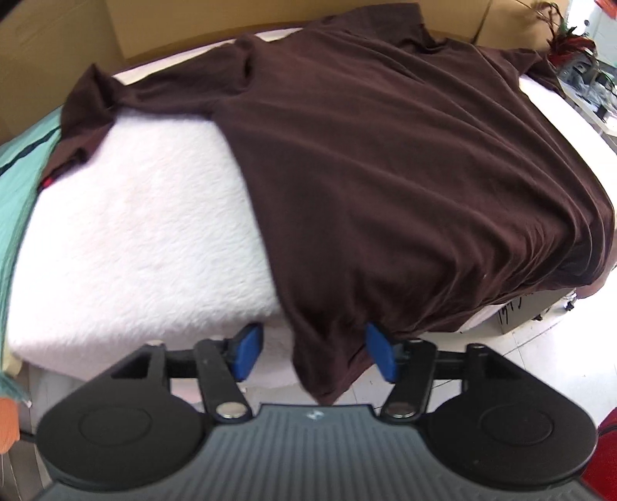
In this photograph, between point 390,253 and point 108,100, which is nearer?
point 390,253

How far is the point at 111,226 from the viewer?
0.158 metres

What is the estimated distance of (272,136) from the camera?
17.3cm

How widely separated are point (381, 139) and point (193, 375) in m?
0.171

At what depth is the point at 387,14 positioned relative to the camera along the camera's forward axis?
318 mm

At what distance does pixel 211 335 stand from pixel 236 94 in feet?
0.659

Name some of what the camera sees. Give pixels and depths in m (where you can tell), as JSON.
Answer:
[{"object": "brown t-shirt", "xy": [386, 162]}, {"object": "white fluffy blanket", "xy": [139, 239], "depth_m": 0.153}]

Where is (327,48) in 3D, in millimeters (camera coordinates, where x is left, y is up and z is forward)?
(-15, 233, 260)

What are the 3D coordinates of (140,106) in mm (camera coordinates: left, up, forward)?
(181, 156, 230)

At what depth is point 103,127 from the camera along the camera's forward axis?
22.4 centimetres

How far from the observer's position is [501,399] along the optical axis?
54 millimetres

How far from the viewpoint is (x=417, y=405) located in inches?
2.38

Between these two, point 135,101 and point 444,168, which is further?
point 135,101

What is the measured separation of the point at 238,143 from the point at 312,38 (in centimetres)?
21.1

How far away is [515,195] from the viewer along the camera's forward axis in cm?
17.1

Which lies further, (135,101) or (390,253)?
(135,101)

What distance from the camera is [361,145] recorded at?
6.81 inches

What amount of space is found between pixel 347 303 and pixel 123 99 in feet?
1.052
